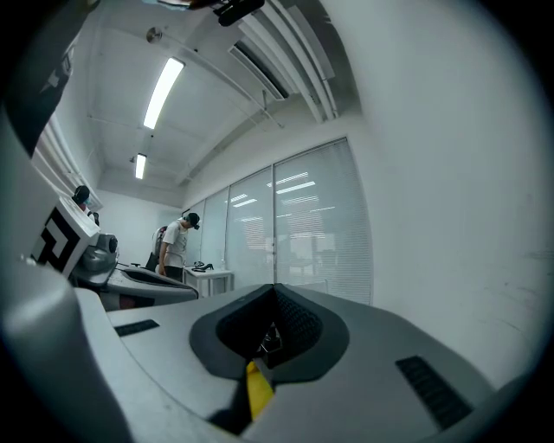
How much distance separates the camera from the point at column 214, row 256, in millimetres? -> 2418 millimetres
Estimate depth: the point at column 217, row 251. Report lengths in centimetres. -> 237.1 centimetres
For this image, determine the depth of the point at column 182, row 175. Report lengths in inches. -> 137.1 inches
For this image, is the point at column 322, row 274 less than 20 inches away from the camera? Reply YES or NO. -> NO
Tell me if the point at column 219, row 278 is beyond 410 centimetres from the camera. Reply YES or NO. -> NO
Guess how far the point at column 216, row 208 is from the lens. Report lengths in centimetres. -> 264.8 centimetres
